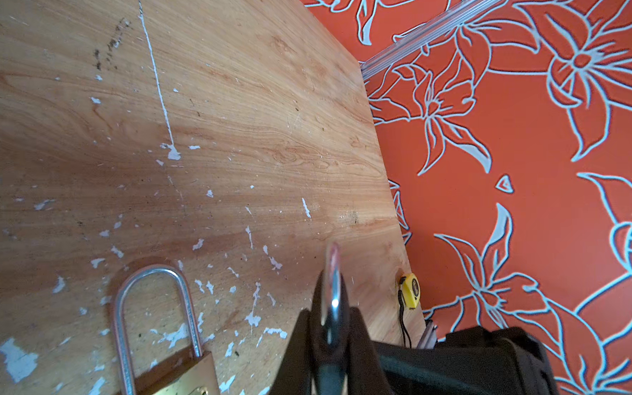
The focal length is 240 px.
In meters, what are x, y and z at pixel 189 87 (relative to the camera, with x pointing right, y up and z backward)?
(-0.124, 0.102, -0.238)

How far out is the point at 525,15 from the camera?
1.733 feet

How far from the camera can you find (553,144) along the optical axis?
0.502 m

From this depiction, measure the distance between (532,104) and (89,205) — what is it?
77.1cm

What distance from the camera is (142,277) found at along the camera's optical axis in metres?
0.168

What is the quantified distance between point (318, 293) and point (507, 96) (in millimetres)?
707

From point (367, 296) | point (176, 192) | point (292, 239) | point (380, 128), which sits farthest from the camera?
point (380, 128)

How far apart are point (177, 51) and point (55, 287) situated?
0.204 m

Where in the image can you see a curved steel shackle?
(153, 273)

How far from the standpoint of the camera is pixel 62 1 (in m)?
0.174

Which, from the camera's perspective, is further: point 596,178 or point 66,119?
point 596,178

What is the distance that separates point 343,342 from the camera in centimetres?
7.6

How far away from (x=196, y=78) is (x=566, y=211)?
72.2 cm

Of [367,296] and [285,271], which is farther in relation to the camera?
[367,296]

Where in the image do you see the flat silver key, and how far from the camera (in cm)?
(334, 271), 8.8 cm

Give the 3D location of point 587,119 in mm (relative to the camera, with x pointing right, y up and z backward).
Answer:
(573, 154, -469)

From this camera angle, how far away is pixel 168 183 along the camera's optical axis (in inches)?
8.01

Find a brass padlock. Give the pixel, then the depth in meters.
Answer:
(179,384), 0.166 meters

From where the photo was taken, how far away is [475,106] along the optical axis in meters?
0.593

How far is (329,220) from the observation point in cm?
37.8
